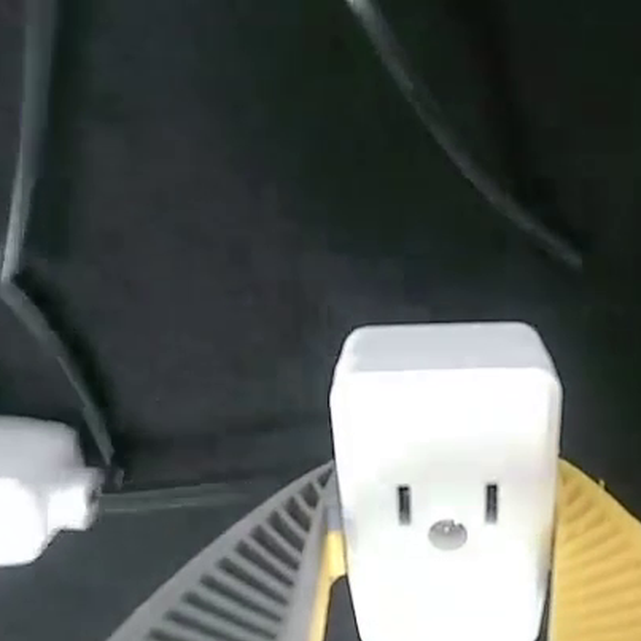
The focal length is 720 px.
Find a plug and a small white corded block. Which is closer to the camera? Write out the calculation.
Plug: pixel (7, 481), depth ~ 16.0 cm
Small white corded block: pixel (446, 412), depth ~ 10.4 cm
Comparison: 10.4 < 16.0
Closer: small white corded block
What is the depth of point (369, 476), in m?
0.108
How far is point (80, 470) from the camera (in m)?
0.174
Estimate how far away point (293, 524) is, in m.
0.108
